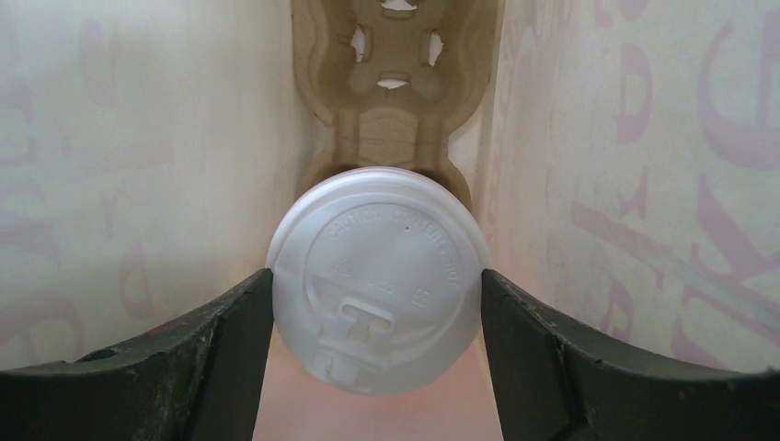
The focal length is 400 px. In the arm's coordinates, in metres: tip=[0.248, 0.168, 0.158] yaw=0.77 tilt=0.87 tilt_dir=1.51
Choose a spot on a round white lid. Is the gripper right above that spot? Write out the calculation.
Round white lid: at (377, 262)
Spot straight below the gripper: (379, 277)
Offset right in the image ≈ -0.004 m
Offset up in the image ≈ 0.010 m
Image right, in the arm's axes = (cos(yaw), sin(yaw)) = (cos(0.77), sin(0.77)) = (0.718, 0.696)
Image up, in the arm's axes = (-sin(yaw), cos(yaw)) = (-0.696, 0.718)
Move = offset right × image right + offset up × image up = -0.004 × (0.718, 0.696) + 0.010 × (-0.696, 0.718) = (-0.010, 0.004) m
Target = tip + move = (0.248, 0.168) + (-0.010, 0.004) = (0.238, 0.172) m
Length of the move = √((-0.010)² + 0.004²) = 0.011 m
Lined up (within 0.02 m)? 0.011 < 0.02, so yes
